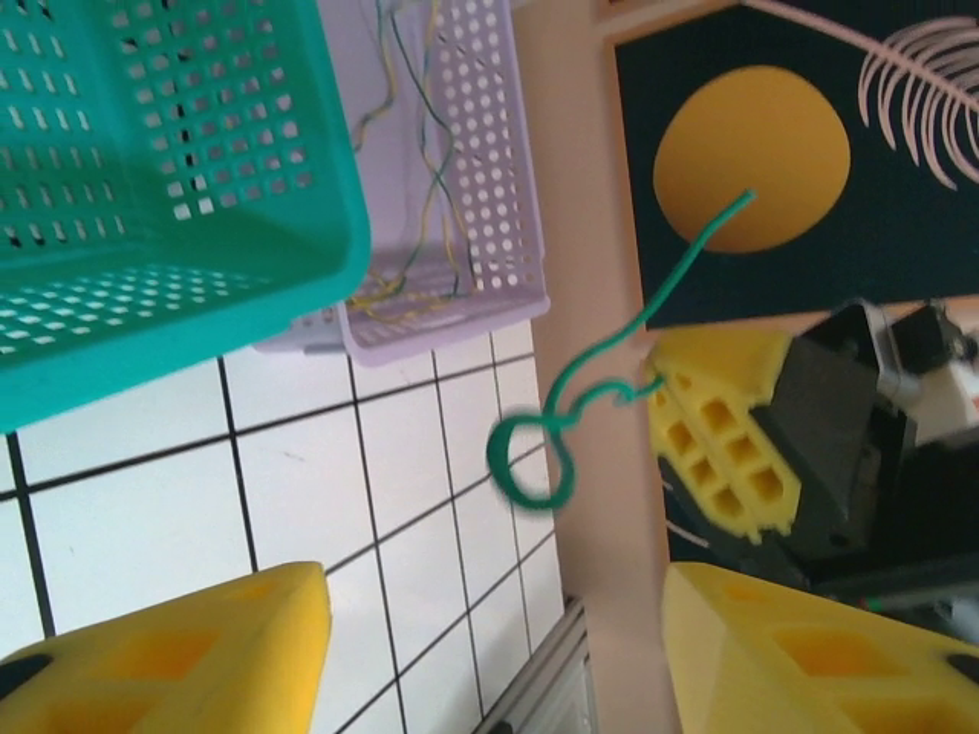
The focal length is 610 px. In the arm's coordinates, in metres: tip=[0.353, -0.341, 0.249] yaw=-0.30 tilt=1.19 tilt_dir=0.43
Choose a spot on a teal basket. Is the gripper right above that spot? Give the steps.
Teal basket: pixel (185, 213)
Going straight down, the gripper lands: left of the picture
Error right in the picture ~ 0.076 m
Error up in the picture ~ 0.145 m
Picture right, in the arm's axes = (cos(yaw), sin(yaw)) = (cos(-0.30), sin(-0.30)) = (0.955, -0.296)
Picture up, in the arm's axes = (-sin(yaw), cos(yaw)) = (0.296, 0.955)
Move = error right * picture right + error up * picture up = 0.076 * (0.955, -0.296) + 0.145 * (0.296, 0.955) = (0.115, 0.116) m
New position = tip + move = (0.353, -0.341) + (0.115, 0.116) = (0.468, -0.225) m
Length of the move = sqrt(0.115**2 + 0.116**2) = 0.163 m
Lined up (within 0.02 m)? 0.163 >= 0.02, so no
